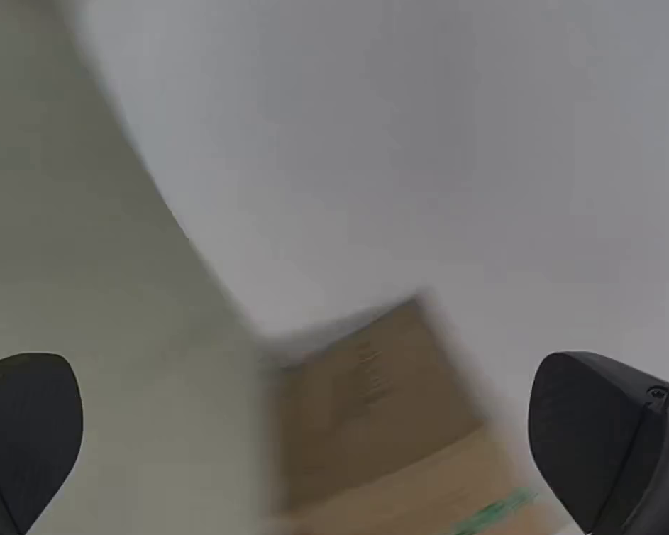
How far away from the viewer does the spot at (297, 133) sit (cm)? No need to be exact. ~107cm.
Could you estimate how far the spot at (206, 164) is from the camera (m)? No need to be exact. ~1.08m.
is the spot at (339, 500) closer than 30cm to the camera No.
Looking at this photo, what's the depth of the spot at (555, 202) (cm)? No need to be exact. ~117cm.
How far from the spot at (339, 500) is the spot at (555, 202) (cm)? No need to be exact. ~105cm.
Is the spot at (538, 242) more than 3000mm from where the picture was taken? No.
